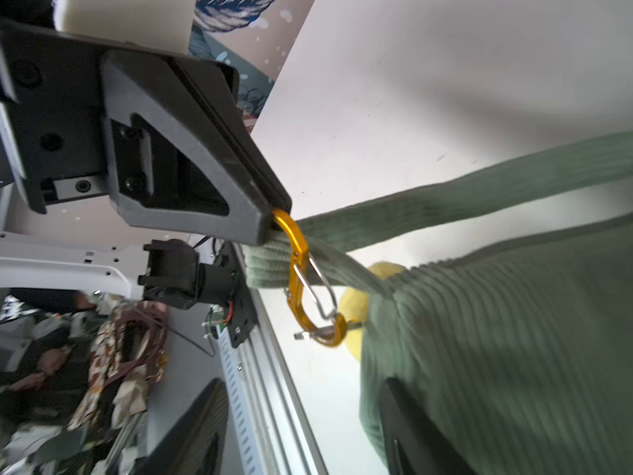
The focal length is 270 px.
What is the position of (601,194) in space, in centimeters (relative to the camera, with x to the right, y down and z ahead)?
(17.7, -2.5, 17.9)

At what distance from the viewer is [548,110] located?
21.0 cm

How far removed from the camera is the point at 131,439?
2.208 ft

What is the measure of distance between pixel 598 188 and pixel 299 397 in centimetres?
32.0

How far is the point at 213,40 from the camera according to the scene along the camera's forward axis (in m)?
0.537

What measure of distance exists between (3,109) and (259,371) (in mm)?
377

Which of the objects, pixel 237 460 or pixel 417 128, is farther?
pixel 237 460

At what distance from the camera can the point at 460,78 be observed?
26.5 centimetres

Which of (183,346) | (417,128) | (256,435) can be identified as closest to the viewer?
(417,128)

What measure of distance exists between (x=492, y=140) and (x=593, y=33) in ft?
0.274

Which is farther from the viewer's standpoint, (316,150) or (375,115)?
(316,150)

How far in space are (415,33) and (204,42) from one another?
425 millimetres

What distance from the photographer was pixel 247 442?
0.371m

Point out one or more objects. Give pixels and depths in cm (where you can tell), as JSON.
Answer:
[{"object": "sage-green ribbed bag", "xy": [523, 332]}, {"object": "orange carabiner", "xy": [297, 265], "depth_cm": 9.5}]

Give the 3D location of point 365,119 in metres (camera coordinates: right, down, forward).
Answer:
(0.061, -0.139, 0.347)

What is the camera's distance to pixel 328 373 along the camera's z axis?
303mm

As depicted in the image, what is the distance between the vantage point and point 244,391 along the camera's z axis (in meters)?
0.402

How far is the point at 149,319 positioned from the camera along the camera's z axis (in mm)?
662
